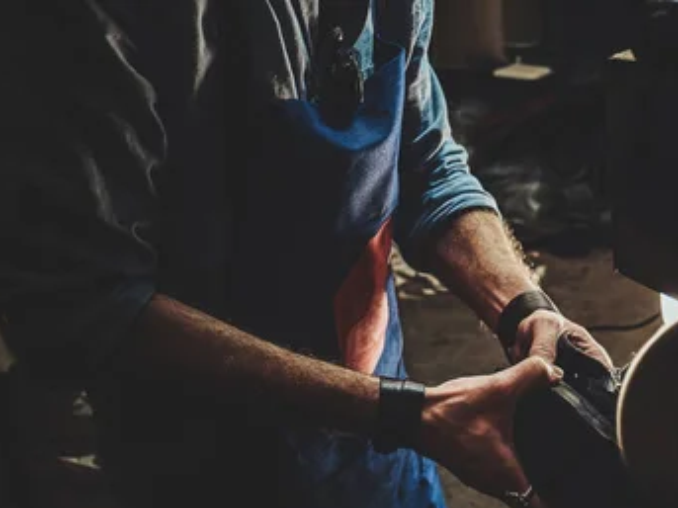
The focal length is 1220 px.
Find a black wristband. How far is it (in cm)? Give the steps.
Pixel: (398, 414)
Edge pixels: (390, 451), (408, 380)
Apparent span = √((408 - 390)² + (451 - 380)²) = 73 px
True span ≈ 6.6 cm
Distance from the camera = focal length · true span / apparent span = 1220 · 6.6 / 73 = 110.3 cm
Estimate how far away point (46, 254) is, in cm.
99.4
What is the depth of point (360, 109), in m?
1.159
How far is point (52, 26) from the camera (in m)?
0.938
